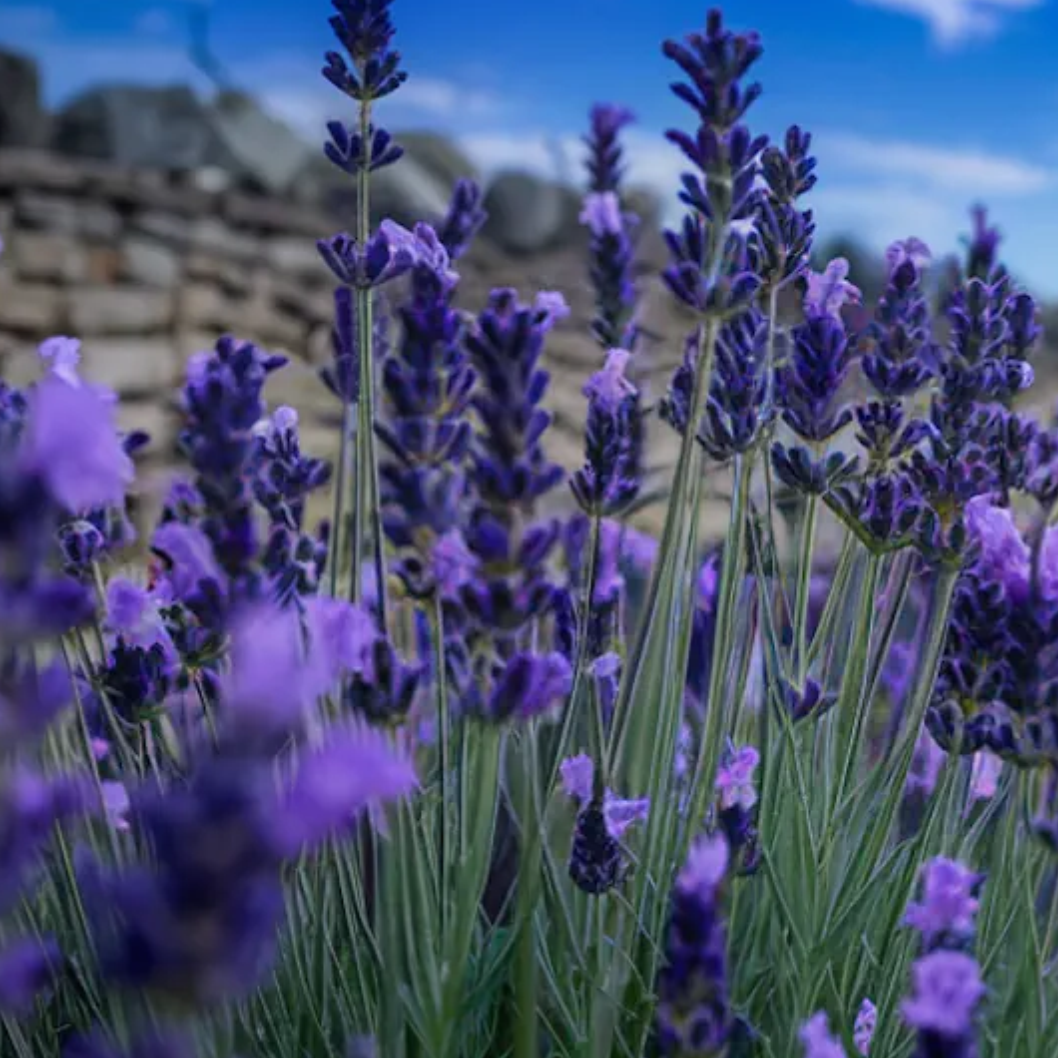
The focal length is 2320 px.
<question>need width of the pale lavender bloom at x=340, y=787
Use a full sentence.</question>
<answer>The estimated width of the pale lavender bloom at x=340, y=787 is 0.8 cm.</answer>
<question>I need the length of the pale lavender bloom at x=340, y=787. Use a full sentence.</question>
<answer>The true length of the pale lavender bloom at x=340, y=787, not its pixel size, is 1.5 cm.</answer>
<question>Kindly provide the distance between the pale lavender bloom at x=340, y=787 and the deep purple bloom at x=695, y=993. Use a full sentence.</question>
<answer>The pale lavender bloom at x=340, y=787 and the deep purple bloom at x=695, y=993 are 7.2 cm apart.</answer>
